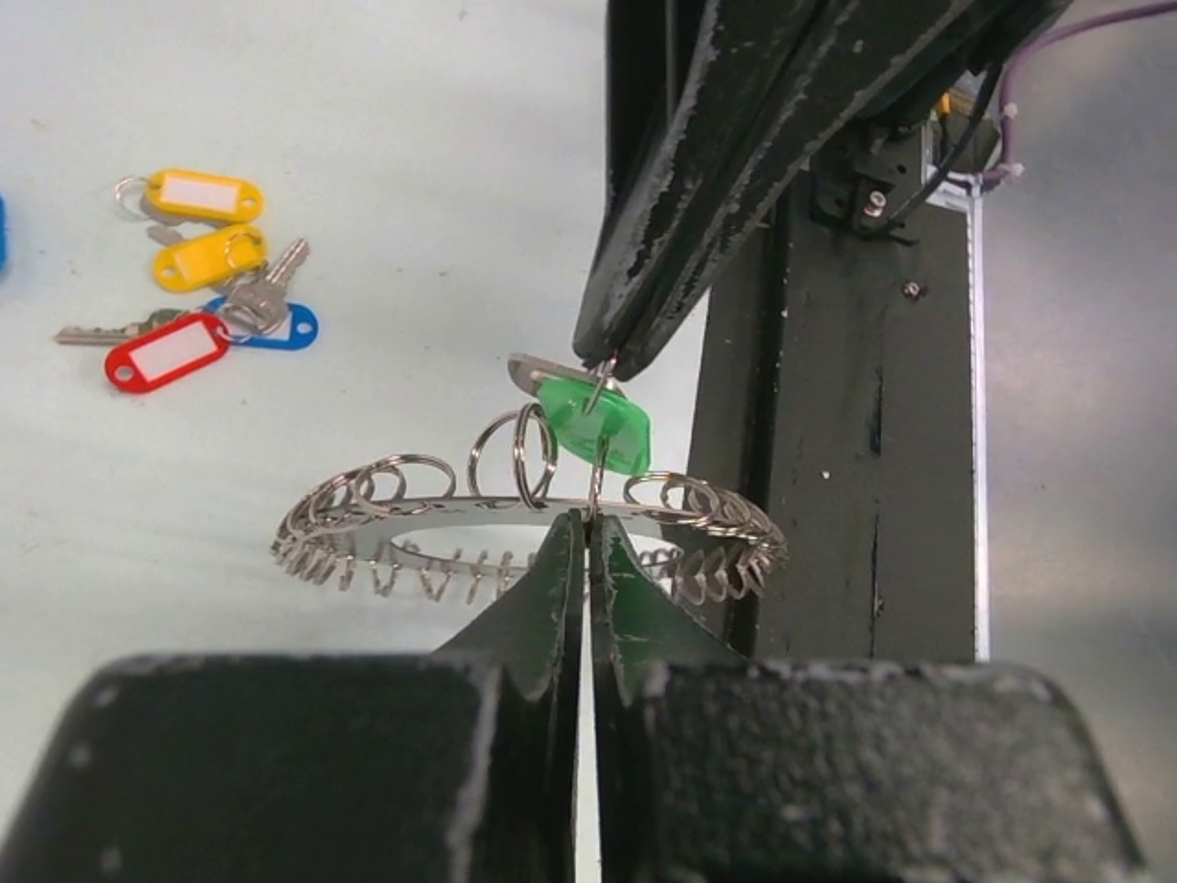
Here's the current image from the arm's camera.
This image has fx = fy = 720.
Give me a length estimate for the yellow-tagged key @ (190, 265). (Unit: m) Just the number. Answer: 0.049
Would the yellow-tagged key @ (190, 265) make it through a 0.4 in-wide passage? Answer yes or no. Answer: no
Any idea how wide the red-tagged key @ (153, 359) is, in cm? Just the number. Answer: 2.1
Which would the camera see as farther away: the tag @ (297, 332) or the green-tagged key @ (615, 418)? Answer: tag
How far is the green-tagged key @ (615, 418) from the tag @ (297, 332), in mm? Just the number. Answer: 229
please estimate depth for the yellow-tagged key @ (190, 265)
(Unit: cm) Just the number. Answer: 31.2
